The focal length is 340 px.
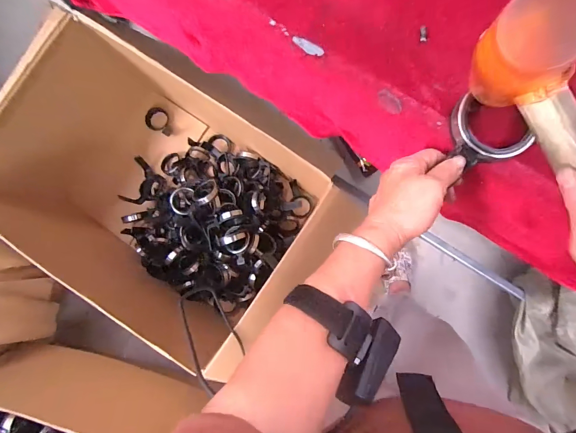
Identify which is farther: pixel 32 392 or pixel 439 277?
pixel 439 277

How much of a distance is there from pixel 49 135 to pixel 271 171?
0.57 metres

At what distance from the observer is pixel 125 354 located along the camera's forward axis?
3.425ft

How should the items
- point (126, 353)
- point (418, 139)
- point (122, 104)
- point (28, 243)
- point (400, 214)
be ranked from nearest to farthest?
1. point (400, 214)
2. point (418, 139)
3. point (28, 243)
4. point (122, 104)
5. point (126, 353)

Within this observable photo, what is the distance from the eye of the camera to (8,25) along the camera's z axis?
4.480 ft

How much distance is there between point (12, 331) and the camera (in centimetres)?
80.7

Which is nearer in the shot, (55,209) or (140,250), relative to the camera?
(55,209)

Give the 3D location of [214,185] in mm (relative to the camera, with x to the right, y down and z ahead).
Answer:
(-190, -81, 865)

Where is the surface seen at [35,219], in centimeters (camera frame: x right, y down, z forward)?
(-63.1, 0.7, 83.7)

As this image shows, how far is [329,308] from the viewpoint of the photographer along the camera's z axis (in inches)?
10.15

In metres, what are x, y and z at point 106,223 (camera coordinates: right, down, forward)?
(-0.537, 0.020, 0.993)

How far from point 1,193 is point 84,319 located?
16.81 inches

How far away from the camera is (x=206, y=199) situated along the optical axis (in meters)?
0.86

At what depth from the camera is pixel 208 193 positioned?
86.9 centimetres

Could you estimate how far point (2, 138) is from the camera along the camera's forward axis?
2.436 feet

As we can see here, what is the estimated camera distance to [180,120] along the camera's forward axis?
105.2 centimetres

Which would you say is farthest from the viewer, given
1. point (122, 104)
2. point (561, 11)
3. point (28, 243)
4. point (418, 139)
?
point (122, 104)

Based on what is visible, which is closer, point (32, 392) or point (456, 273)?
point (32, 392)

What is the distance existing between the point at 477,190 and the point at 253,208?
57.2 centimetres

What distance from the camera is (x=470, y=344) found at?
3.486ft

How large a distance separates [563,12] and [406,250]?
0.87 m

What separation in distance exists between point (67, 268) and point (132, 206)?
240mm

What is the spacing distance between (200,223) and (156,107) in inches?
16.05
